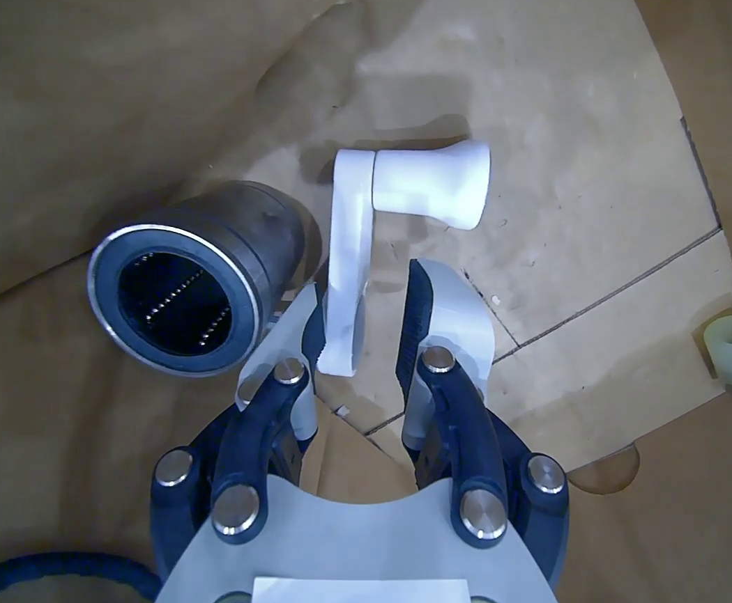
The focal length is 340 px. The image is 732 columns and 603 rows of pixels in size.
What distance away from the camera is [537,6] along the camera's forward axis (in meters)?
0.112

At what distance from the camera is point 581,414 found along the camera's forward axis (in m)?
0.203

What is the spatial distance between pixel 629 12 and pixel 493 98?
6.1 centimetres

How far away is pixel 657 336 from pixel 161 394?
24.4 cm

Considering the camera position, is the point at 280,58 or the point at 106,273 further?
the point at 280,58

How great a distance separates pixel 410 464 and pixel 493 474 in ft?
0.594

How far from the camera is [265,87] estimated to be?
0.413 ft

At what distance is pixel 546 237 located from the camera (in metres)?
0.153

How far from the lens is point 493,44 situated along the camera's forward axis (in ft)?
0.389

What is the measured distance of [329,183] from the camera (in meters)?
0.143

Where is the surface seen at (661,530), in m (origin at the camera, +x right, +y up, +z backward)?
(0.162, -0.127, -0.172)

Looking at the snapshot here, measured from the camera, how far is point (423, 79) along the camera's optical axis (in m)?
0.125

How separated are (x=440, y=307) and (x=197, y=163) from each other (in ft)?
0.363

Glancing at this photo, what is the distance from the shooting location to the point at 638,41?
4.51 inches

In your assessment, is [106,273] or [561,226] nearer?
[106,273]

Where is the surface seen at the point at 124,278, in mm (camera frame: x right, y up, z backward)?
(-73, 6, -99)

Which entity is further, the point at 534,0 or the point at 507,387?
the point at 507,387

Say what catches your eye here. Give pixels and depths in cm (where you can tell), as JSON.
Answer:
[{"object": "white crank handle", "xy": [347, 259], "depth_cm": 12.1}, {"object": "metal cylinder", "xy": [183, 287], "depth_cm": 12.0}, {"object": "black cord", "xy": [31, 575]}]
